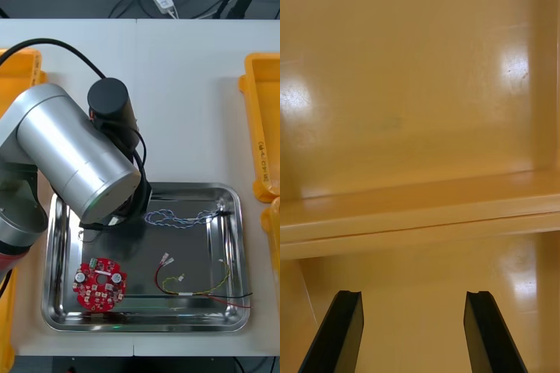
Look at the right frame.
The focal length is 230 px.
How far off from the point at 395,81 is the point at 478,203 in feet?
0.45

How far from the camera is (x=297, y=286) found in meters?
0.26

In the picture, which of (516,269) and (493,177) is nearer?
(493,177)

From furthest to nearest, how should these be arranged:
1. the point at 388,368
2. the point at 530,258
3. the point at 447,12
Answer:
the point at 388,368, the point at 530,258, the point at 447,12

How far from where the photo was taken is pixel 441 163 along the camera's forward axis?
0.23 meters

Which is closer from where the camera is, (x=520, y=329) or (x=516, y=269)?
(x=516, y=269)

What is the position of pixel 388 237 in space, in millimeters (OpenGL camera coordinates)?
(-22, -41, -187)

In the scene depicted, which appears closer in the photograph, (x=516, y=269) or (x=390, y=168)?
(x=390, y=168)

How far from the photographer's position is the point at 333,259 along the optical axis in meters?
0.27

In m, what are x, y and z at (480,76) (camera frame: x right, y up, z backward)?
(0.061, 0.102, -0.213)

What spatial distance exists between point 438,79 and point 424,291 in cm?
23.4

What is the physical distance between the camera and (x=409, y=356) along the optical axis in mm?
302

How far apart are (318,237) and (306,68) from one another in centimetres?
15.7

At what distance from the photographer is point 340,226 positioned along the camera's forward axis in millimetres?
186

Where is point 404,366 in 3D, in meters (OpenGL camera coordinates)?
(-0.014, -0.242, -0.306)

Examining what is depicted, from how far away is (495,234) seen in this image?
185 millimetres

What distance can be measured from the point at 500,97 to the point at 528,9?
7.4 cm

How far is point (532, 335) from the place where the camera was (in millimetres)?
289

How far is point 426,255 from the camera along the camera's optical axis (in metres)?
0.26

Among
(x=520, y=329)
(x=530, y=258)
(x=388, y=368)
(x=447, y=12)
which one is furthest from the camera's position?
(x=388, y=368)

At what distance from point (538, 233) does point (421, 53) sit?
0.22 m

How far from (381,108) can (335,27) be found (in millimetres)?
81

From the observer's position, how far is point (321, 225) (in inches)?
7.33
